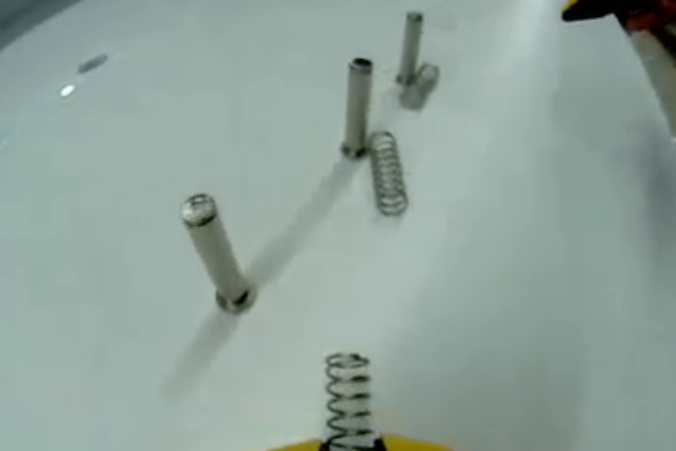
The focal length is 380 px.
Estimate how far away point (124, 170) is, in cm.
20.3
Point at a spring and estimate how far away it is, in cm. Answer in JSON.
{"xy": [349, 439], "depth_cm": 12.7}
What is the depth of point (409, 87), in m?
0.25
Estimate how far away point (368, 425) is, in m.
0.13
